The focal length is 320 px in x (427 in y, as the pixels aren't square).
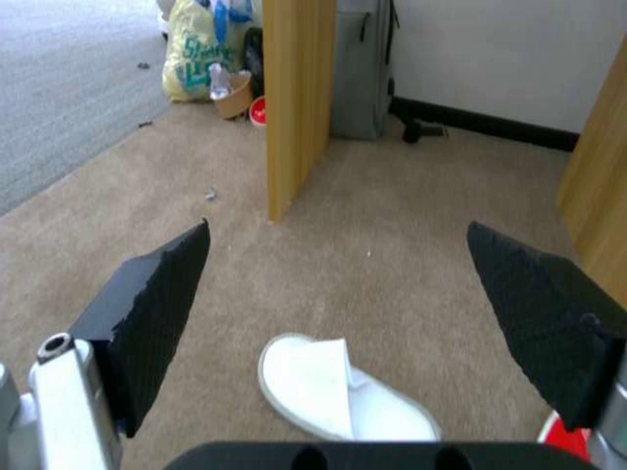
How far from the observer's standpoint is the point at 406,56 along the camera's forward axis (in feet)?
3.613

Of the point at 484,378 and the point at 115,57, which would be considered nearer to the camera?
the point at 484,378

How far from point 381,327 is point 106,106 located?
113.6 cm

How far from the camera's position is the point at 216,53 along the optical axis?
43.22 inches

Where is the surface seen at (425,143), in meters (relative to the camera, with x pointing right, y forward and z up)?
(0.366, 1.042, 0.228)

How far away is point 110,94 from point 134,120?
250 mm

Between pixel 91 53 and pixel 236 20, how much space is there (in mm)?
930

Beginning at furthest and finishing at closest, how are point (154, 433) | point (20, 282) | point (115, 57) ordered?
point (115, 57)
point (20, 282)
point (154, 433)

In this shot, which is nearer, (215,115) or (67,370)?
(67,370)

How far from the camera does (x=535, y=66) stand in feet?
3.242

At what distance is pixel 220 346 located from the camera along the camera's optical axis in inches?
20.54

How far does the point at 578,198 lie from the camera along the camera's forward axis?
0.742 m

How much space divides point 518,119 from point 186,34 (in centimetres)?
115.9

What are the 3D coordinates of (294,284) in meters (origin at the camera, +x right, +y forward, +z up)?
(-0.040, 0.616, -0.073)

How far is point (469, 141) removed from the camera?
41.87 inches

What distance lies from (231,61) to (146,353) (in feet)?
3.919

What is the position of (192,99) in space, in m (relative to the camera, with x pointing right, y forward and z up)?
(-0.450, 1.163, 0.376)

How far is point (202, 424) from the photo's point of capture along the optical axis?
1.449ft

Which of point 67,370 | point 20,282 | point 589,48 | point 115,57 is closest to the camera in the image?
point 67,370

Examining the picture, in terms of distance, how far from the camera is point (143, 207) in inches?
29.65

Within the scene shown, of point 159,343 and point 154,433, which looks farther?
point 154,433

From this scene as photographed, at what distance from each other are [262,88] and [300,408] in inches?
35.44

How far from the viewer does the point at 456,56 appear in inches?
41.35
